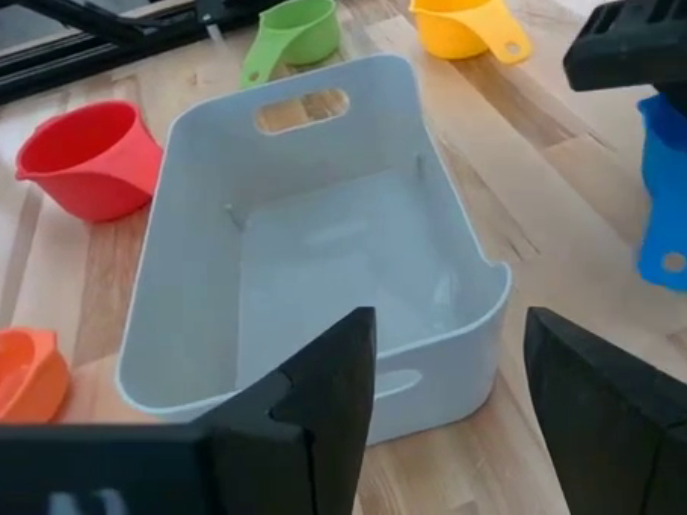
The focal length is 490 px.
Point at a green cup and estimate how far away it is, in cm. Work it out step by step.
Position in the image: (298, 37)
Edge pixels: (247, 52), (336, 18)
Span in pixels = sqrt((336 - 247)^2 + (52 - 18)^2) = 95 px
Real span: about 8.8 cm
Distance from the camera = focal length * real span / span in pixels = 490 * 8.8 / 95 = 45.4 cm
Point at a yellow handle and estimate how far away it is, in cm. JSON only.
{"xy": [492, 23], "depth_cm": 37.6}
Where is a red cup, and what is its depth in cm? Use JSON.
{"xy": [95, 160], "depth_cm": 31.6}
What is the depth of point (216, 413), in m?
0.060
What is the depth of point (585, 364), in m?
0.076
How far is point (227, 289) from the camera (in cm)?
27.4
